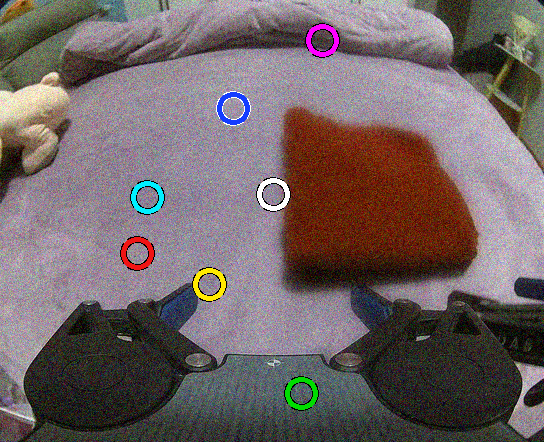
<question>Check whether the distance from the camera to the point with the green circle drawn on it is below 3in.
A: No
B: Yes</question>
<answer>B</answer>
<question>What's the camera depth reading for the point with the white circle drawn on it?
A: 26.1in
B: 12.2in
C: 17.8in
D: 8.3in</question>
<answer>B</answer>
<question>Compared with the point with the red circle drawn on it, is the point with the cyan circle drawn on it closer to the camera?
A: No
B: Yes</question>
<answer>A</answer>
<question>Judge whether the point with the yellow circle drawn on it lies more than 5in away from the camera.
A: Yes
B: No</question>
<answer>A</answer>
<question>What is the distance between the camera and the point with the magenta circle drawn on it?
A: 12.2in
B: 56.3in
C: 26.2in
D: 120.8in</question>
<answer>C</answer>
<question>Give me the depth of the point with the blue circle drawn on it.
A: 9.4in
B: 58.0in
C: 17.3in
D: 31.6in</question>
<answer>C</answer>
